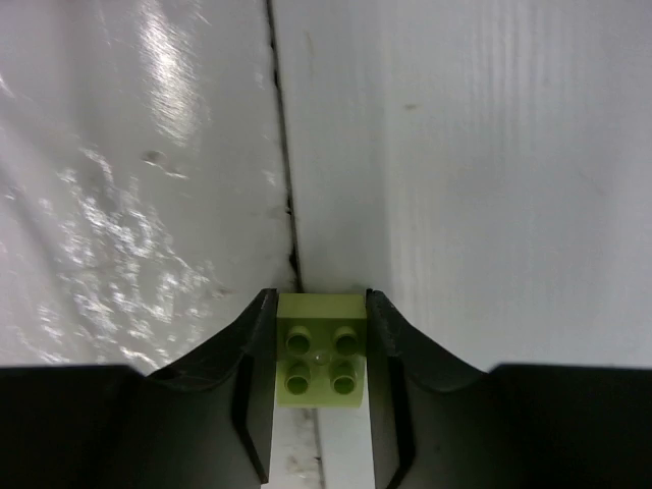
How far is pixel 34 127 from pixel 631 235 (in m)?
0.210

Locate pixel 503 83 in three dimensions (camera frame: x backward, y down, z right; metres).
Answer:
(-0.126, -0.051, 0.058)

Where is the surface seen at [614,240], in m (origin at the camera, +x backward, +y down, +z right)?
(-0.142, -0.001, 0.105)

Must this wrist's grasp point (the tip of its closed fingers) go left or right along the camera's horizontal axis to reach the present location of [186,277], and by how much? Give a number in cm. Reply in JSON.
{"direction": "left", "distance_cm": 5.0}

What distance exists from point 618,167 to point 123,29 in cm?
16.7

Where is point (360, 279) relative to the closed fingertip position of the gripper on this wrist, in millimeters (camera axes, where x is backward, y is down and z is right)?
(0, -7, 14)

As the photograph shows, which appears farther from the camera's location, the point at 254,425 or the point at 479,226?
the point at 479,226

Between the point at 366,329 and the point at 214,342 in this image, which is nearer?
the point at 214,342

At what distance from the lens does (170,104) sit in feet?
0.425

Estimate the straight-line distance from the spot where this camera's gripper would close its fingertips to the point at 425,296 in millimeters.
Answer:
39

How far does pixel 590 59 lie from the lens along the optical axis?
12.4 centimetres

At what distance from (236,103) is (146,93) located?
29 millimetres

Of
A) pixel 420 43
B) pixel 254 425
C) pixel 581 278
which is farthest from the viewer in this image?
pixel 581 278

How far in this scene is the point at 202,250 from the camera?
0.145m

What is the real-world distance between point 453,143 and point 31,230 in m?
0.152

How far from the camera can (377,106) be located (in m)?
0.129

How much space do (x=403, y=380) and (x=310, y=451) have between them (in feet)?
0.408

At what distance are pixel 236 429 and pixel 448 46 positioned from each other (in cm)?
12.1

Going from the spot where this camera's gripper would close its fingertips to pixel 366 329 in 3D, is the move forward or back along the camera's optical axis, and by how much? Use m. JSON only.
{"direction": "back", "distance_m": 0.019}

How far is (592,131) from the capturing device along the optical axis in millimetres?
131

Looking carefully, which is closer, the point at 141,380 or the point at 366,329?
the point at 141,380

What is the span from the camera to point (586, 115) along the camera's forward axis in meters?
0.129

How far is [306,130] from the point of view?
0.434 feet

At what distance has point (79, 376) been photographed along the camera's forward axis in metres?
0.035

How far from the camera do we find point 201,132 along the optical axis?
13.2cm

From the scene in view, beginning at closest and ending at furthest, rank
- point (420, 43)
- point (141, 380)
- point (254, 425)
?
point (141, 380) < point (254, 425) < point (420, 43)

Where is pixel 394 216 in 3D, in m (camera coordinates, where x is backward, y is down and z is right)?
(-0.141, -0.009, 0.025)
